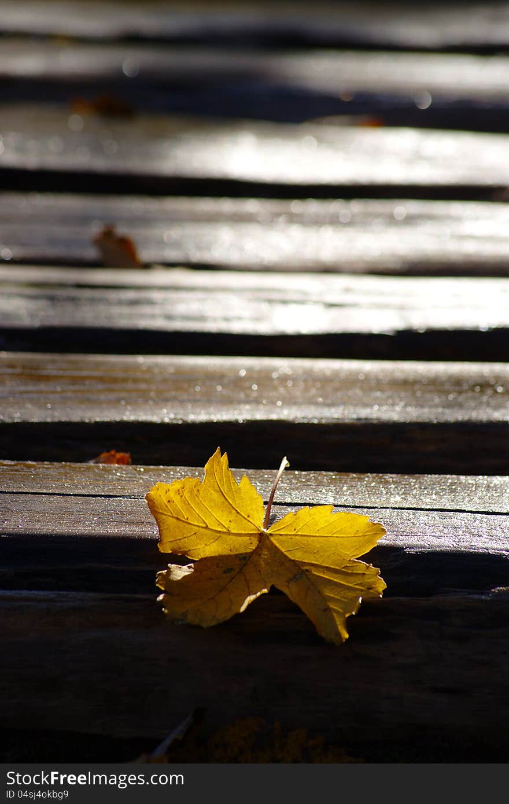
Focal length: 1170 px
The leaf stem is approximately 0.2 centimeters in width.
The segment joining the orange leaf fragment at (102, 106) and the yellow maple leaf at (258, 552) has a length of 51.5 centimeters.
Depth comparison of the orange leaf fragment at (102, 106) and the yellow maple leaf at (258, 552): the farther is the orange leaf fragment.
